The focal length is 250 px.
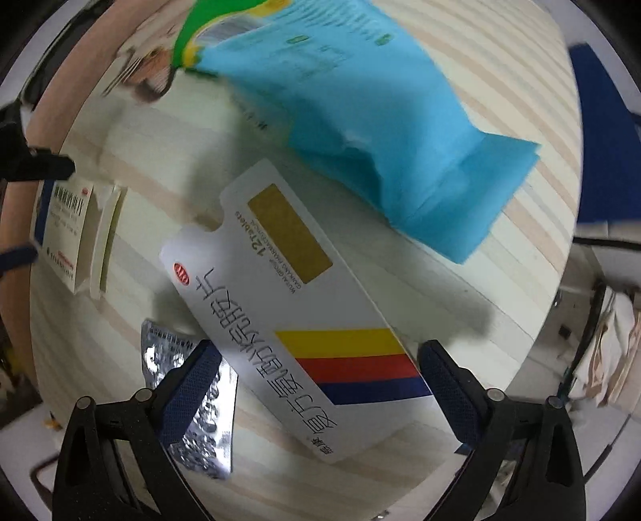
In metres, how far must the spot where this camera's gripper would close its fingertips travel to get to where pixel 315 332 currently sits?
0.020

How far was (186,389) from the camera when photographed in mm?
77

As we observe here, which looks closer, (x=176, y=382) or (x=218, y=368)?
(x=176, y=382)

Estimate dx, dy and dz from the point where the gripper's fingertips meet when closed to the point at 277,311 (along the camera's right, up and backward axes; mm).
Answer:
(-20, 19, 18)

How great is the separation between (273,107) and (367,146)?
0.060 m

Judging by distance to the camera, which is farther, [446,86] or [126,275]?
[126,275]

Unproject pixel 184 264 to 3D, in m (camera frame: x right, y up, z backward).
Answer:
(-0.067, 0.004, -0.112)

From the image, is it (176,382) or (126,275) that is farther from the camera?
(126,275)

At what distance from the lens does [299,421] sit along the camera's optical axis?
11.8 cm

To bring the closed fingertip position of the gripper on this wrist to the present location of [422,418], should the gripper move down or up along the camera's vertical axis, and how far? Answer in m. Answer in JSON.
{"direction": "down", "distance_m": 0.047}

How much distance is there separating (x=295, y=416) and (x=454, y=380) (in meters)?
0.084

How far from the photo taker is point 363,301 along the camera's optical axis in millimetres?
110

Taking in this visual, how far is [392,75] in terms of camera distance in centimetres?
6.7

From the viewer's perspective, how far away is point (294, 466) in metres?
0.123

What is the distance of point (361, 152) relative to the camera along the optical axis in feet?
0.265

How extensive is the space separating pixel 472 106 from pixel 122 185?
21.2cm

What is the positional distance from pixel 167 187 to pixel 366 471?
209 millimetres

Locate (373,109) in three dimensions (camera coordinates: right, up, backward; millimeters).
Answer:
(19, 58, -72)

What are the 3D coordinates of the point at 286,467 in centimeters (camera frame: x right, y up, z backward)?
(-2.0, -12.6, -12.3)

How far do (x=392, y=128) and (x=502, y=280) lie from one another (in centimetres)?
9.7

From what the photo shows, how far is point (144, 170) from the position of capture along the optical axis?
0.108 metres

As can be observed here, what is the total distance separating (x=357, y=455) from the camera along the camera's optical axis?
0.120m

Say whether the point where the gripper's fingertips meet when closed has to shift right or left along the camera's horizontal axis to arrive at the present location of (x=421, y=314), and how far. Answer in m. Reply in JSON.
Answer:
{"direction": "right", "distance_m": 0.048}

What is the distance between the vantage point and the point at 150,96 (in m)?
0.103

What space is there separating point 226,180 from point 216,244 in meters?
0.031
